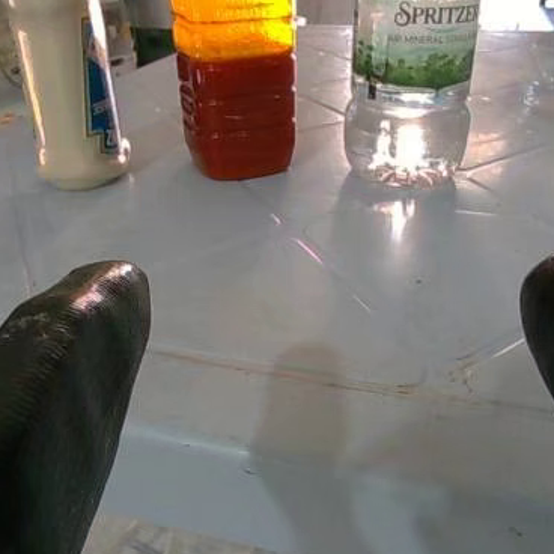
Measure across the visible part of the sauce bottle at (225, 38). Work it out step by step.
True size: about 5.8 cm
Opposite edges: (175, 41), (294, 36)
Size in the image = sqrt((294 - 175)^2 + (41 - 36)^2) = 119 px
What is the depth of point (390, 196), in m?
0.304
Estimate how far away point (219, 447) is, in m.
0.161
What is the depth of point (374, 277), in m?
0.233
